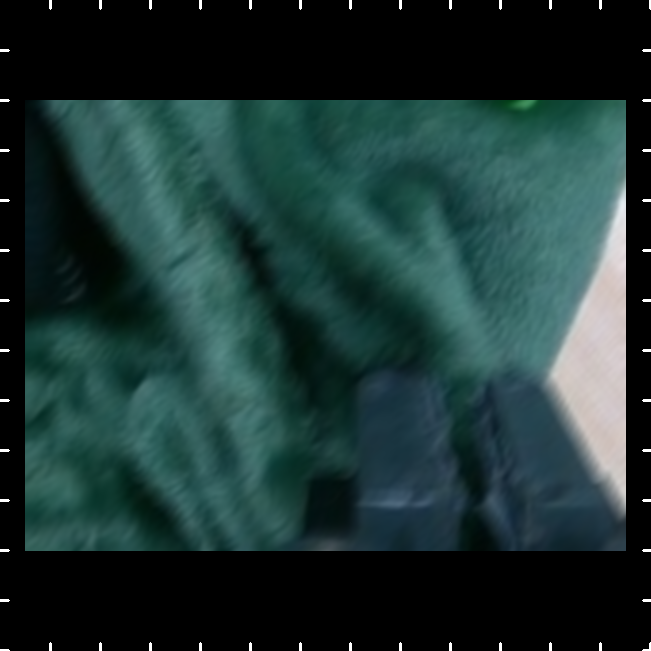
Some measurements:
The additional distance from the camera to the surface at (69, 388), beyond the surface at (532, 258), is four centimetres.
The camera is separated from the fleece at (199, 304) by eleven centimetres.
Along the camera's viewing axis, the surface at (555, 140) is ten centimetres out.
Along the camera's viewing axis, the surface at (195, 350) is eleven centimetres out.
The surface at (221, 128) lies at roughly eleven centimetres from the camera.
